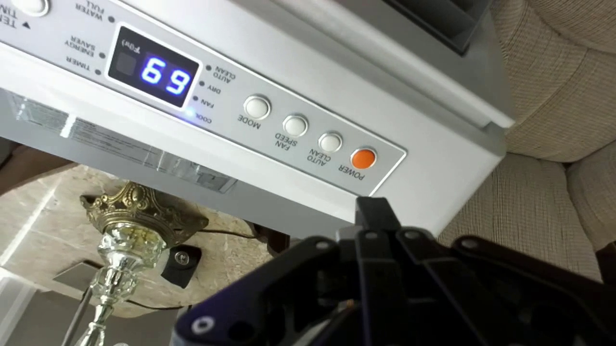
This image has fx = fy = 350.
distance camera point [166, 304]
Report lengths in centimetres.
About 103.6 centimetres from the camera.

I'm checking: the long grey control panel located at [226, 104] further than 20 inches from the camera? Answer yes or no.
No.

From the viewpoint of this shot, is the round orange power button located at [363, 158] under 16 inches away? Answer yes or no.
Yes.

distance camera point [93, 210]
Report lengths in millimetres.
Its depth is about 650 millimetres.

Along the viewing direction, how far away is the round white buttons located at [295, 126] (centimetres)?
21.3 centimetres or so.

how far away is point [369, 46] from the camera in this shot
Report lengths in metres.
Somewhere near 0.200 metres.

